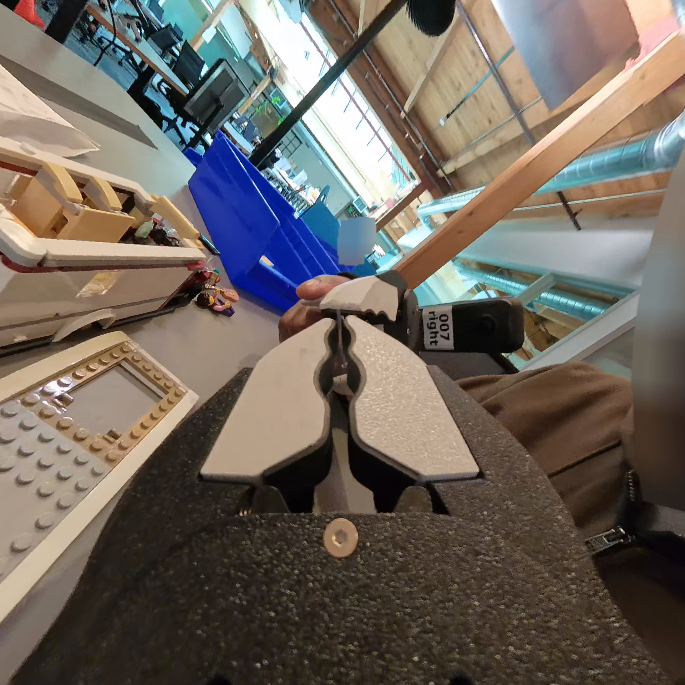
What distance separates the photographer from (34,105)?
262mm

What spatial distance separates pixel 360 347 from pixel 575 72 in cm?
260.2

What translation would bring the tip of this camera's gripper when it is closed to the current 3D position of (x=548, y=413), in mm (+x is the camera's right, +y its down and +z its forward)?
(210, 82, 148)

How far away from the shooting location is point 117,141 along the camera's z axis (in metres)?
0.39

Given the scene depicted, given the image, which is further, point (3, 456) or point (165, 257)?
point (165, 257)

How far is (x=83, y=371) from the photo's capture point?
0.483 feet

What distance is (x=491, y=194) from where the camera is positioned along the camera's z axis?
5.404ft

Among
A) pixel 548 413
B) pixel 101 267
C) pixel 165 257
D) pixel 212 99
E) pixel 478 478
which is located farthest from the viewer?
pixel 212 99

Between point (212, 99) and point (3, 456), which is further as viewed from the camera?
point (212, 99)

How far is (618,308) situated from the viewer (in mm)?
2156

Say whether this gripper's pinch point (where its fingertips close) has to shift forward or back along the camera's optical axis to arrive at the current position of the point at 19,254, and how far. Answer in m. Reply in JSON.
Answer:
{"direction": "back", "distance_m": 0.047}

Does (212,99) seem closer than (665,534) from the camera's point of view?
No

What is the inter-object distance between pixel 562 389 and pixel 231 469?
0.36 metres

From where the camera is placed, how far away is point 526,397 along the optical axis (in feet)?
1.05

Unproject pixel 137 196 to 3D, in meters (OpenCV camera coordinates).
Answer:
(-0.134, -0.096, 0.188)

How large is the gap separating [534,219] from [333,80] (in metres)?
3.67

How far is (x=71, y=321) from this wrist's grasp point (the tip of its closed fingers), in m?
0.14

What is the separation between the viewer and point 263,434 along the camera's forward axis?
7.2cm

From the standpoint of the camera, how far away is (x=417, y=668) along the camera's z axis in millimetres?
37

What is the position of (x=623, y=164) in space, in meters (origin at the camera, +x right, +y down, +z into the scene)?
(1.761, -1.118, 1.804)

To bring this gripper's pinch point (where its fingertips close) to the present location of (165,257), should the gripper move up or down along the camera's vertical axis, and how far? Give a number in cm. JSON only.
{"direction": "up", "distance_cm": 3.9}

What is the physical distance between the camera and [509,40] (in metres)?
2.66

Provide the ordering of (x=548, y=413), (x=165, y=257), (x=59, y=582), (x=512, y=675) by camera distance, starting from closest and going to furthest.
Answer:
1. (x=512, y=675)
2. (x=59, y=582)
3. (x=165, y=257)
4. (x=548, y=413)

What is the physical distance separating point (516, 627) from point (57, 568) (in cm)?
14.8

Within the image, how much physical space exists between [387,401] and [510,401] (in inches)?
11.93

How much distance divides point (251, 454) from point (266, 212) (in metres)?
0.36

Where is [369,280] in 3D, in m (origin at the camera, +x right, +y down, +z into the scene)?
(0.017, -0.039, 0.179)
